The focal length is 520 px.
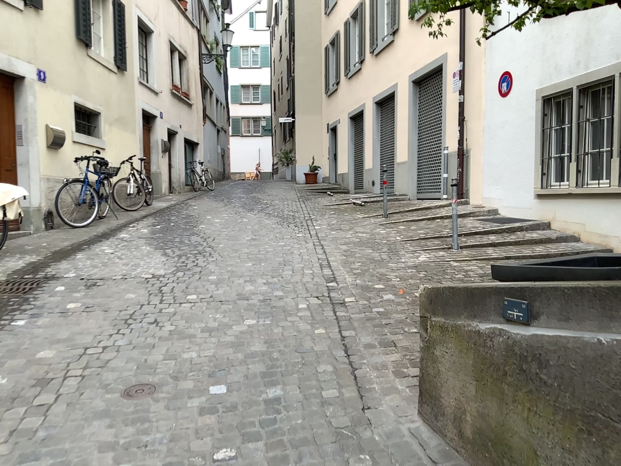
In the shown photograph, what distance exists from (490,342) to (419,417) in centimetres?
64

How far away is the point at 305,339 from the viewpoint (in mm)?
3361

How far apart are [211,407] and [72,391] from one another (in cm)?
80

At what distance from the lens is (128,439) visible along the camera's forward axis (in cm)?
229

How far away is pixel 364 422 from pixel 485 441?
58cm

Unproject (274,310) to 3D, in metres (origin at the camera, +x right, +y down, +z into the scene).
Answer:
(-0.24, 0.59, 3.95)

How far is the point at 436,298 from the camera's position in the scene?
2283 mm

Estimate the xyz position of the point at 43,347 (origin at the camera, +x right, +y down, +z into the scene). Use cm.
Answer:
(-168, 73, 331)

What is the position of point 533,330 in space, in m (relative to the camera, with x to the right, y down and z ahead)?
(0.74, 0.31, 1.67)

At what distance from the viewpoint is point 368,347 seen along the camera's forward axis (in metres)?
3.21

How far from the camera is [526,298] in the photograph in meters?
1.83

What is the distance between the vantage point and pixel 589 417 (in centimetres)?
156

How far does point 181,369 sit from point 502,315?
1.87 meters

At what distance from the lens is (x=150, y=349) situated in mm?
3246

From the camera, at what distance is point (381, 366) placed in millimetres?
2943

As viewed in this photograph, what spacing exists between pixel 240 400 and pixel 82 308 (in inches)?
80.7

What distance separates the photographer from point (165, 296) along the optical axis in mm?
4363
